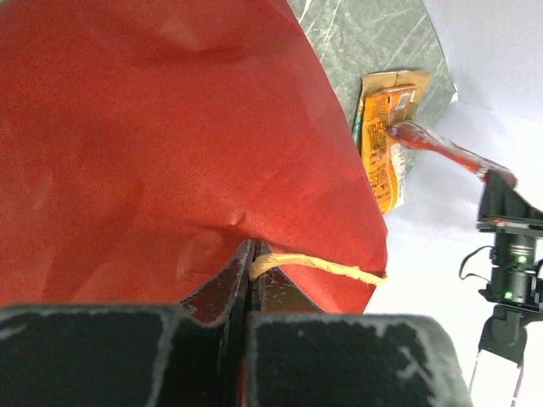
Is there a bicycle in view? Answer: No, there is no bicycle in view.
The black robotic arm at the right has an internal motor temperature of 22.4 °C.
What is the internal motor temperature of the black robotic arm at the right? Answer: 22.4 °C
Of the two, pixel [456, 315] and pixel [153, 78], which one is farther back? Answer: pixel [456, 315]
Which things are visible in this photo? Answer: A red bag with a tan cord handle, dark gripper jaws, an orange package, another robotic arm and a grey surface with pale veins are visible.
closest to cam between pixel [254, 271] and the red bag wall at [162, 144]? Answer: pixel [254, 271]
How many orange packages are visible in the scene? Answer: One orange package
